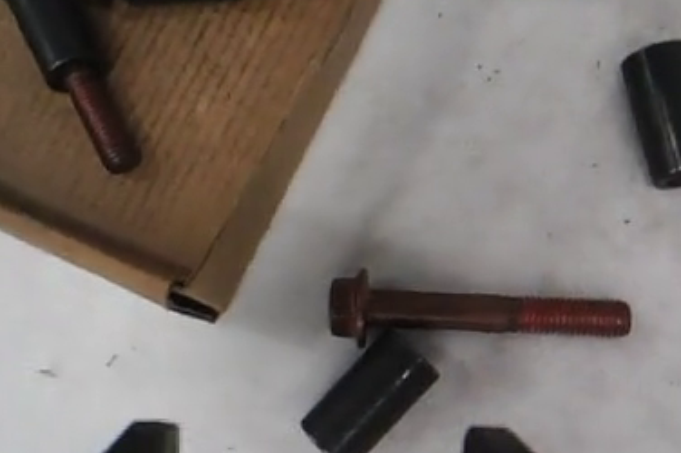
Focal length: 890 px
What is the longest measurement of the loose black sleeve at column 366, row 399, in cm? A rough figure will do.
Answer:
3 centimetres
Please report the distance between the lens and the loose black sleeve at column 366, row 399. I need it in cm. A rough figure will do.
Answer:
22 centimetres
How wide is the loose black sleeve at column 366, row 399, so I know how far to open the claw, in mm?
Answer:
17 millimetres
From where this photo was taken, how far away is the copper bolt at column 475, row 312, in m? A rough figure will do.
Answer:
0.23 metres
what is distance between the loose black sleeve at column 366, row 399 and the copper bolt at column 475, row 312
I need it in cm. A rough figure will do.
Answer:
4 centimetres
